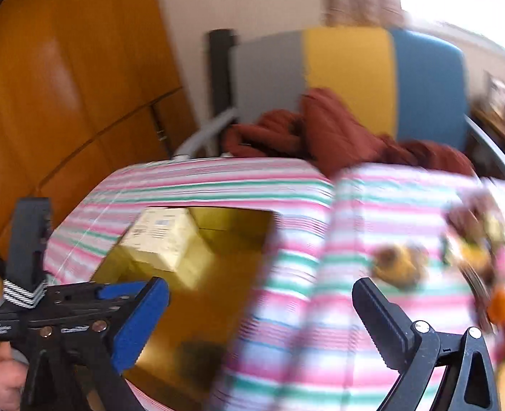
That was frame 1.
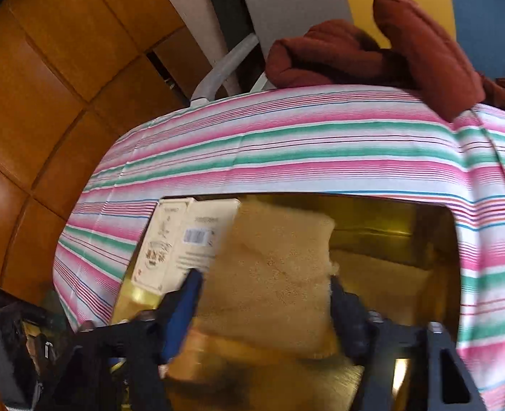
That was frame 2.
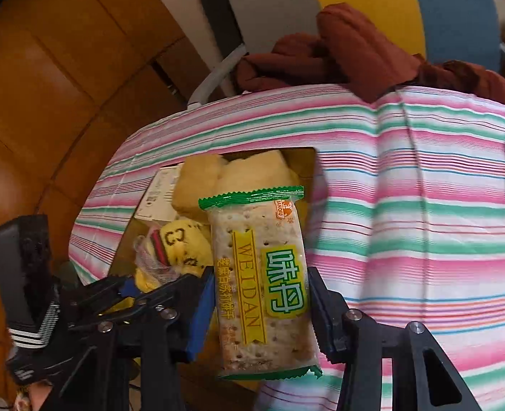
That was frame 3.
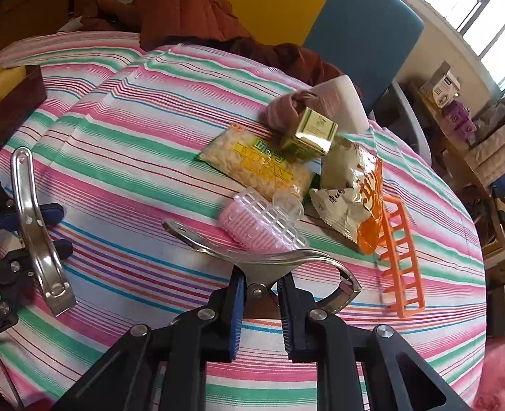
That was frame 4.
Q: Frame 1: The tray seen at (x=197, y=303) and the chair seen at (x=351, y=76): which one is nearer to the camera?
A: tray
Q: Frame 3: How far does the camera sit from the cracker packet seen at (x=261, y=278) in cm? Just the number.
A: 10.6
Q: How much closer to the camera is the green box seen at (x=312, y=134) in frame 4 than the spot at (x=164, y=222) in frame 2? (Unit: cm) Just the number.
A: 3.4
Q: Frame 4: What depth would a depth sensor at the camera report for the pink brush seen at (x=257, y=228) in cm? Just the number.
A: 15.7
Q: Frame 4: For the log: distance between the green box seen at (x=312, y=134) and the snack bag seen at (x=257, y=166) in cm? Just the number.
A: 5.5
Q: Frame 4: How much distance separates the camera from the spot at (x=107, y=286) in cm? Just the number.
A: 12.4
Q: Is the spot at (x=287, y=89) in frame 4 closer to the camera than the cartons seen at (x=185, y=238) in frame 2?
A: No
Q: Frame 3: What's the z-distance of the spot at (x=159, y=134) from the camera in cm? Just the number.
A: 57.7
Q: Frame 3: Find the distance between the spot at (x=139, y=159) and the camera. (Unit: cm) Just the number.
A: 55.1
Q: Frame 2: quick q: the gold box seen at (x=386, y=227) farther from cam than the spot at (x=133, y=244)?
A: No
